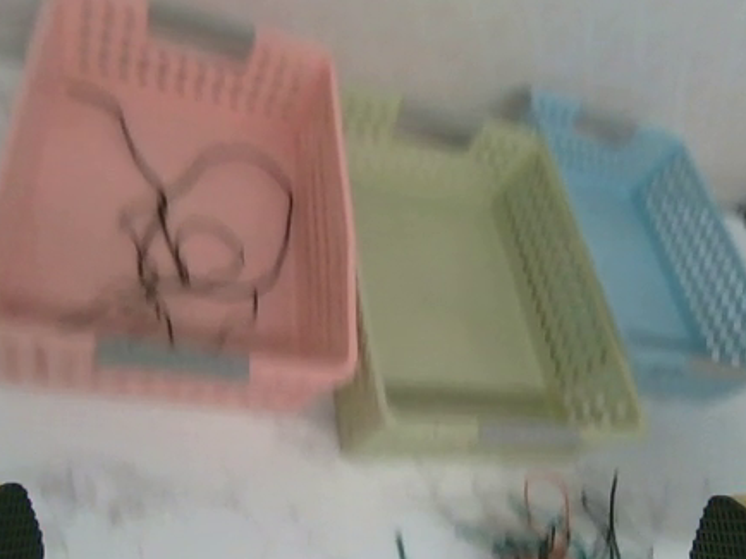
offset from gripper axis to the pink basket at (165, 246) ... 6 inches to the left / 5 inches down.
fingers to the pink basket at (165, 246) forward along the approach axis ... 15 inches.
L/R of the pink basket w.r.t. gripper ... Left.
